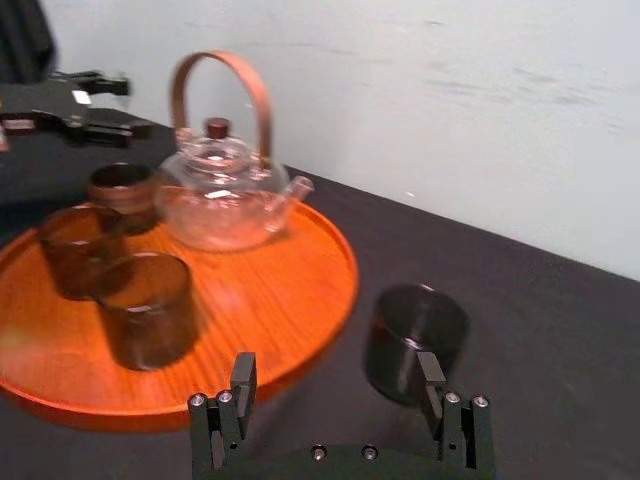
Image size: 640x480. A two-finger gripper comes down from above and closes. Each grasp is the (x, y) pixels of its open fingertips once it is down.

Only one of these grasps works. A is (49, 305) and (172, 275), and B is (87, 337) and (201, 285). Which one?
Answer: B

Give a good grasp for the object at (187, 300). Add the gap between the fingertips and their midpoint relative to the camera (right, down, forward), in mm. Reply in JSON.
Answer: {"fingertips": [[79, 325], [208, 295]], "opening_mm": 89, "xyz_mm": [-128, 47, 288]}

